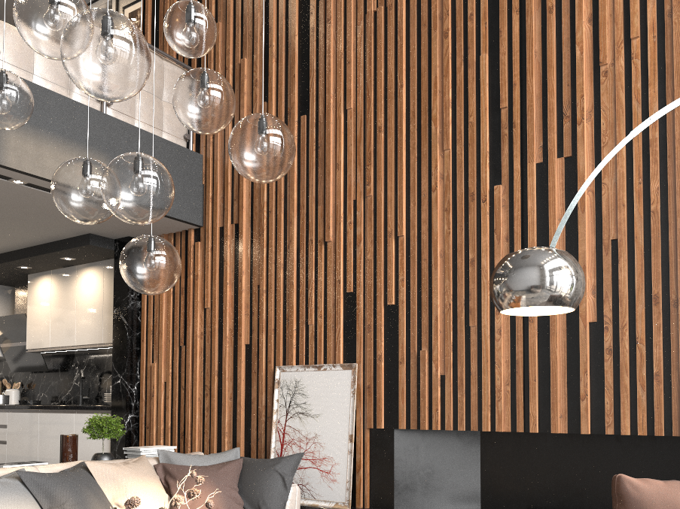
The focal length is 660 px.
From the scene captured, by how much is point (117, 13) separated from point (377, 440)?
3.18 m

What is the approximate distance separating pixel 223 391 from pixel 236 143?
3.20m

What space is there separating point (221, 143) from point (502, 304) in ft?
12.9

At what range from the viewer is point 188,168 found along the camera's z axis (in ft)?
18.4

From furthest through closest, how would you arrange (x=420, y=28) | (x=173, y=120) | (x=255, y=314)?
(x=173, y=120)
(x=255, y=314)
(x=420, y=28)

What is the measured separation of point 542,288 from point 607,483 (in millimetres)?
2369

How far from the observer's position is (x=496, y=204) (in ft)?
13.6

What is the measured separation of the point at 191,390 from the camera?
5.41 metres

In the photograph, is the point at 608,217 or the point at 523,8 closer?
the point at 608,217

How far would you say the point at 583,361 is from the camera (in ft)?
11.9

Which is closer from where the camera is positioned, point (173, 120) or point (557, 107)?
point (557, 107)

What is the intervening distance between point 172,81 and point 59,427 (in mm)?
3325

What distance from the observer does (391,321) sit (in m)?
4.44

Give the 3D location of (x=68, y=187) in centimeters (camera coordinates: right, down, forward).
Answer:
(-94, -22, 239)

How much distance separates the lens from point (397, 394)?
14.1ft

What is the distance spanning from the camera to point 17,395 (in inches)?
299

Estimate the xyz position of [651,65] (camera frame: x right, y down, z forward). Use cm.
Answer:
(170, -101, 380)

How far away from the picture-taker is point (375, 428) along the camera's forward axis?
172 inches

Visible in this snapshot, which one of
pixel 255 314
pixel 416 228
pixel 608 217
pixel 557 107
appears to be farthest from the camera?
pixel 255 314

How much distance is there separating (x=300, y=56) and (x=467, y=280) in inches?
90.0

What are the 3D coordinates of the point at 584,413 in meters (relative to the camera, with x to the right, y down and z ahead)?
(1.37, 0.88, 3.57)

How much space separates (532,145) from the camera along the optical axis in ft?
13.4
